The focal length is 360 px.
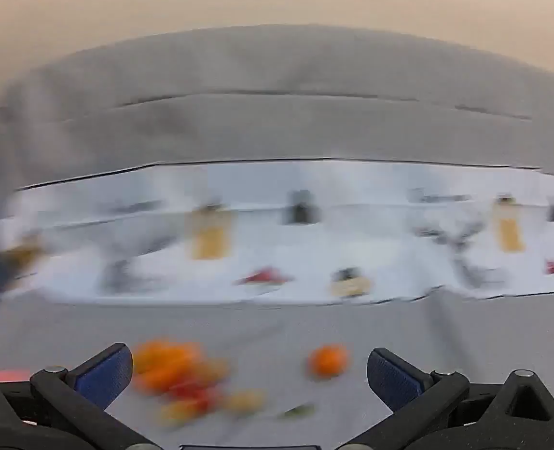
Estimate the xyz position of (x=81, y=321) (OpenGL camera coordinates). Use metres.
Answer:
(-0.291, -0.139, -0.467)

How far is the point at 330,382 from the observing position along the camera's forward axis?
37.0 cm

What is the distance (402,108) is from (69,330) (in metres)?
0.709

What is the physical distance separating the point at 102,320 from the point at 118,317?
0.086 ft

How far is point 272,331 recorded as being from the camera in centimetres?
46.0

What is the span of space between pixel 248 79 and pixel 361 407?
1.854ft

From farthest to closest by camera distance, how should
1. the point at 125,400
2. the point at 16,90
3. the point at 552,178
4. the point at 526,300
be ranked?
the point at 552,178
the point at 16,90
the point at 526,300
the point at 125,400

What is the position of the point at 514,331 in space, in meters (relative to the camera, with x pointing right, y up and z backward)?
(0.347, -0.141, -0.423)

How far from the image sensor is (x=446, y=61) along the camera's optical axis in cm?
66.4

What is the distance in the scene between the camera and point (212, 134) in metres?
0.631

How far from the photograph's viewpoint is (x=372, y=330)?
0.451m

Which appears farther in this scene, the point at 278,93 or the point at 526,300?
the point at 278,93

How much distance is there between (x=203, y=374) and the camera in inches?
14.33

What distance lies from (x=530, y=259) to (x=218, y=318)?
0.608m

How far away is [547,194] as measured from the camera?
65.6 centimetres

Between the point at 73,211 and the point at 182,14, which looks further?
the point at 182,14

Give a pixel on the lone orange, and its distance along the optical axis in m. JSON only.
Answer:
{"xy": [328, 360], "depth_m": 0.374}

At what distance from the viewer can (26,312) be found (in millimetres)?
463
